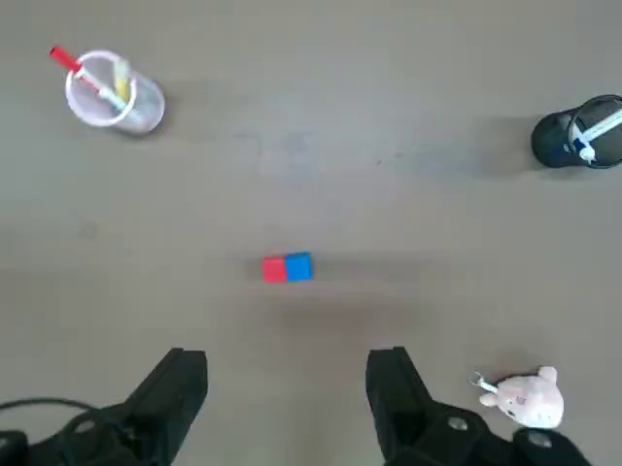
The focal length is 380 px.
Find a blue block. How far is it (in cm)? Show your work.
Location: (297, 266)
Endpoints: (297, 252), (299, 279)
Size in the image = √((299 - 297)² + (279 - 252)²) = 27 px
Real size ≈ 4.1 cm
Depth = focal length × real size / size in the image = 380 × 4.1 / 27 = 57.7 cm
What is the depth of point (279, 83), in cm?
56.8
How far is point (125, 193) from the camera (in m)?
0.595
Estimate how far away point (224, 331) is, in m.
0.617
